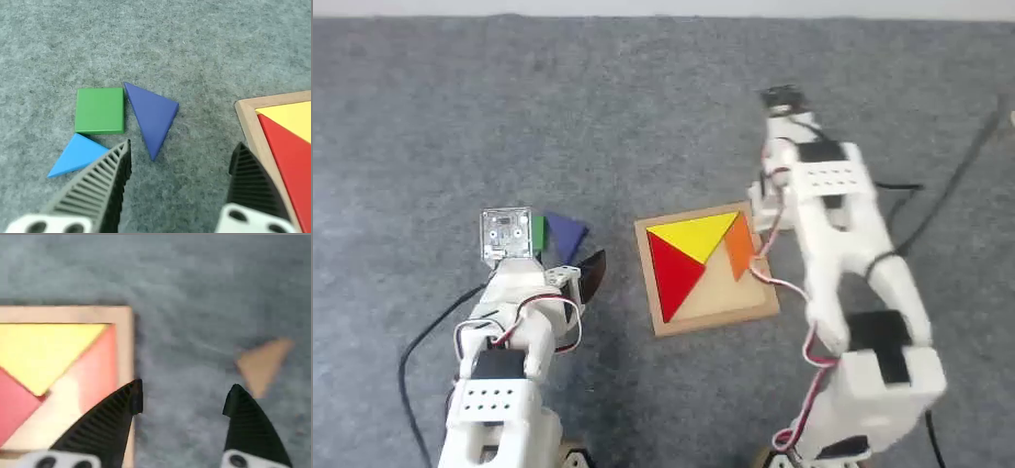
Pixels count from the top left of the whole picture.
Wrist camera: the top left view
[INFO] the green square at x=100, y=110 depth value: 6.3 inches
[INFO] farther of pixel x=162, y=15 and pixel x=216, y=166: pixel x=162, y=15
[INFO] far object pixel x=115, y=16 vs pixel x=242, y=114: pixel x=115, y=16
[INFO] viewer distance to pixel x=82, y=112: 6.3 inches
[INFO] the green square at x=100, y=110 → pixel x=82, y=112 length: 0.5 inches
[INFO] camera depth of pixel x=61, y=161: 5.7 inches
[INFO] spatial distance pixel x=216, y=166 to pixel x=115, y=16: 6.6 inches
